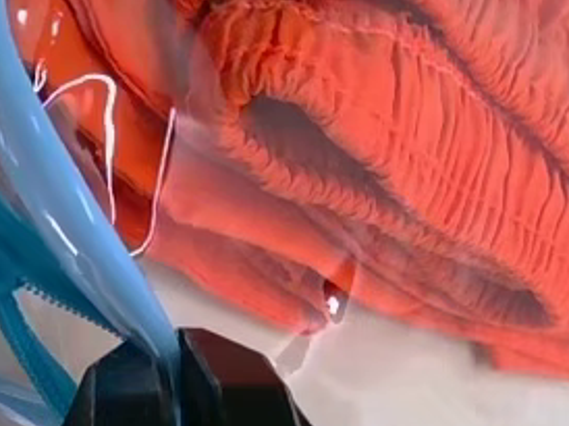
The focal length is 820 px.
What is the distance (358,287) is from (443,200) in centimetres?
2.4

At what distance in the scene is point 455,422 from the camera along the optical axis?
192mm

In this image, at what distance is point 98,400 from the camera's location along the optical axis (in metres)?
0.07

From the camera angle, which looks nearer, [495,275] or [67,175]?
[67,175]

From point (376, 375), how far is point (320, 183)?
0.168ft

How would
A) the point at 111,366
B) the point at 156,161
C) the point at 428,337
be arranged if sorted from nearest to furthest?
the point at 111,366, the point at 156,161, the point at 428,337

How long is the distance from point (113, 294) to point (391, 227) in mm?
84

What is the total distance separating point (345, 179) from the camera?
15.2cm

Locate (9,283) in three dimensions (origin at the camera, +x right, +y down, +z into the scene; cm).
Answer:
(-3.6, 0.9, 10.3)

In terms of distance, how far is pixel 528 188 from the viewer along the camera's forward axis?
0.17 metres

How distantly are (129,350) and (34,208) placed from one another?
0.02 metres

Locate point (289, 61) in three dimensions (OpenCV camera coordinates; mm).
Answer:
(0, -24, 138)

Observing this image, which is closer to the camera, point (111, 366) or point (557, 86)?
point (111, 366)

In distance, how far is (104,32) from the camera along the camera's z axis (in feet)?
0.44

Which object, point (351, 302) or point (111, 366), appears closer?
point (111, 366)

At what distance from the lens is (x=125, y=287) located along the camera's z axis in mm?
88

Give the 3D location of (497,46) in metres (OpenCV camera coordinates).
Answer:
(0.039, -0.031, 0.169)

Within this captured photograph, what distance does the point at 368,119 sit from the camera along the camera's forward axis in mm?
148

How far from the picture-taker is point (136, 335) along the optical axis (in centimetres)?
8.7

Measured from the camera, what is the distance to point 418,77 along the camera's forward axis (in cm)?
15.6

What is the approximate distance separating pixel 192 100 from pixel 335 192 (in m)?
0.03

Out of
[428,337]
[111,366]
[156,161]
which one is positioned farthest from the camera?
[428,337]

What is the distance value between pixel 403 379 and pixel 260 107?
0.08 metres
